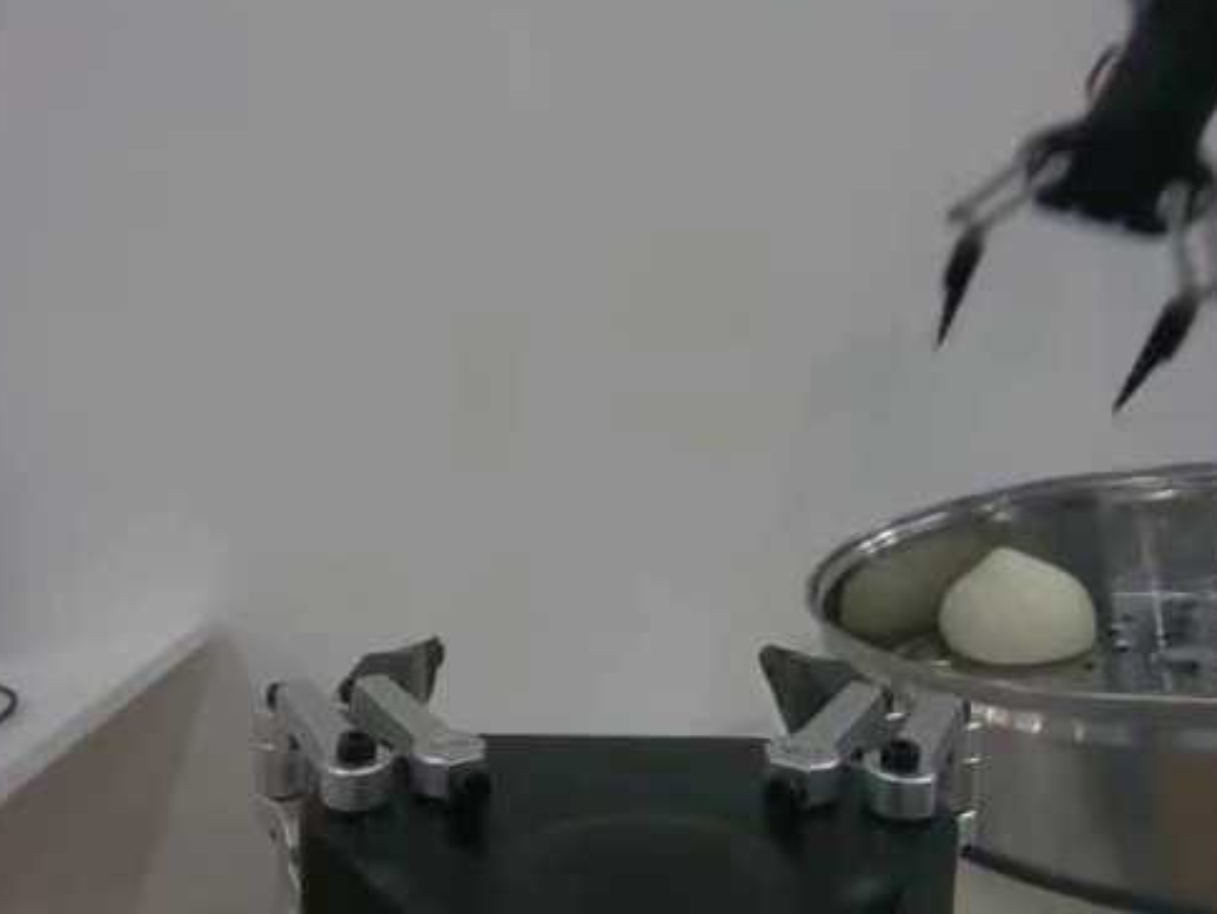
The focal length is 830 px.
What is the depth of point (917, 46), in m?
0.67
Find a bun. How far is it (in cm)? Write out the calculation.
Position in the image: (1015, 611)
Opposite edges: (1016, 551), (1016, 664)
Apparent size = 664 - 551 = 113 px
True size ≈ 6.3 cm
Depth = focal length * true size / apparent size = 830 * 6.3 / 113 = 46.3 cm
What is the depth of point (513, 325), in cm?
69.4
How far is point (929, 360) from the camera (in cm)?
69.6
